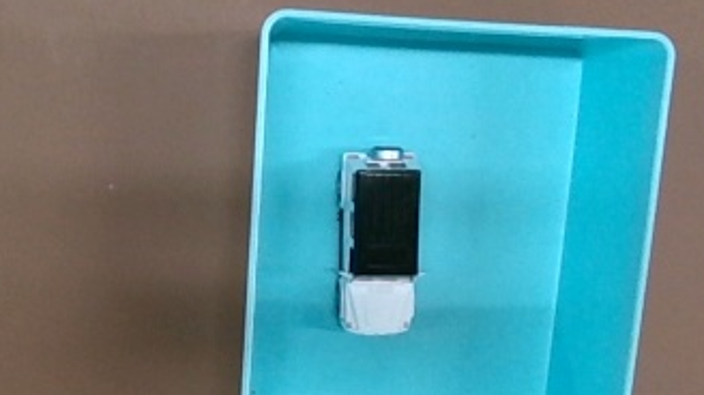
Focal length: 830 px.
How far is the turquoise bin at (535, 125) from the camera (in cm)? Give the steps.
Actual size ≈ 25.5 cm
Opposite edges: (249, 270), (641, 294)
Size in pixels = √((641 - 249)² + (294 - 270)²) = 393 px
Distance from the camera = focal length · actual size / size in pixels = 830 · 25.5 / 393 = 53.9 cm
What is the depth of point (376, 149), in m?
0.56
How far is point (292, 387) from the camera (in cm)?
60.6
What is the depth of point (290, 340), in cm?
60.1
